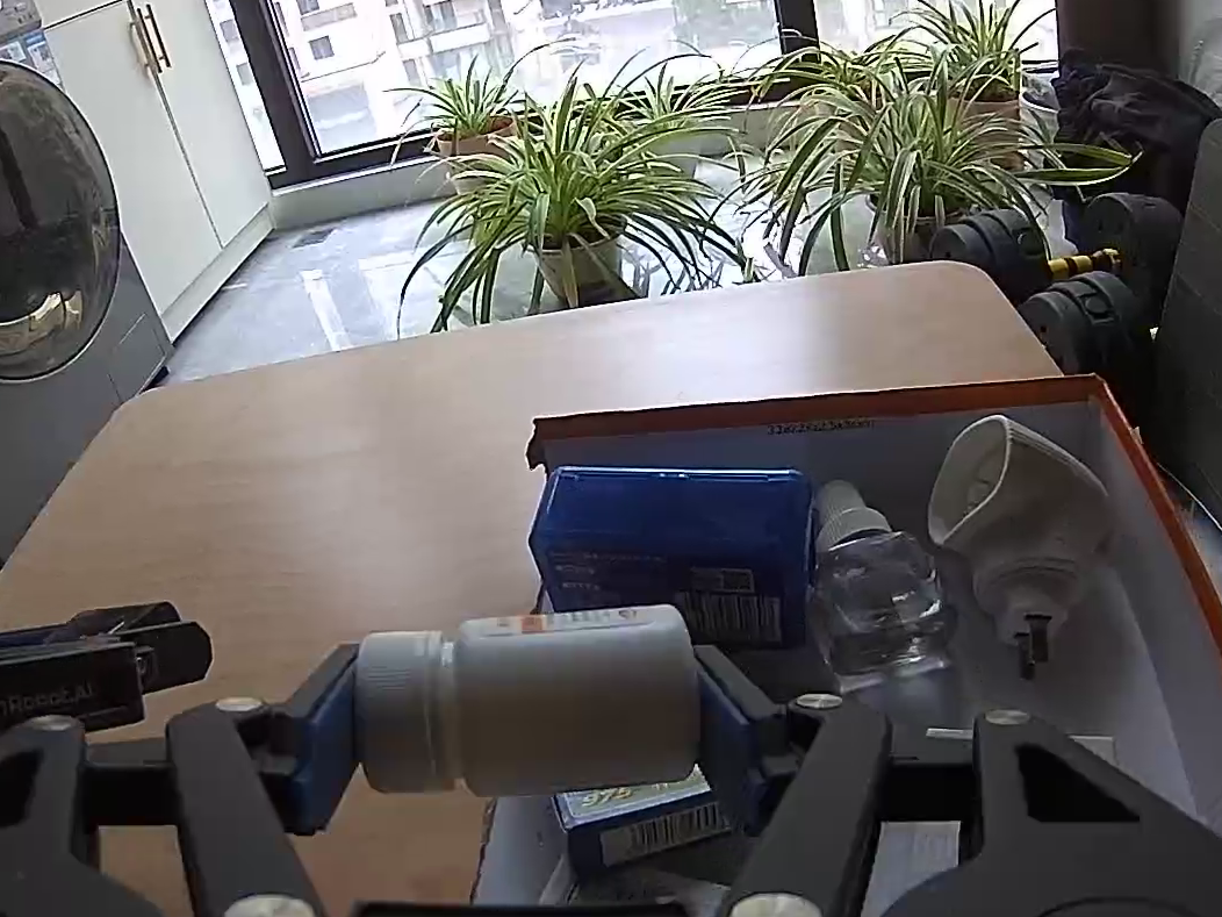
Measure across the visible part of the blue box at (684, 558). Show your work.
True size: about 8.5 cm
Opposite edges: (533, 557), (809, 560)
Size in the image = sqrt((809 - 533)^2 + (560 - 557)^2) = 276 px
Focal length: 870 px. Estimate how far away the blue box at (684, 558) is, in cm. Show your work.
Depth = focal length * true size / size in the image = 870 * 8.5 / 276 = 26.8 cm
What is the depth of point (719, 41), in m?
1.650
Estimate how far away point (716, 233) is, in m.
1.167
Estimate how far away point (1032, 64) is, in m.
1.286
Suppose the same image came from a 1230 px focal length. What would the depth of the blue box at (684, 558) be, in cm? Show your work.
Depth = focal length * true size / size in the image = 1230 * 8.5 / 276 = 37.9 cm
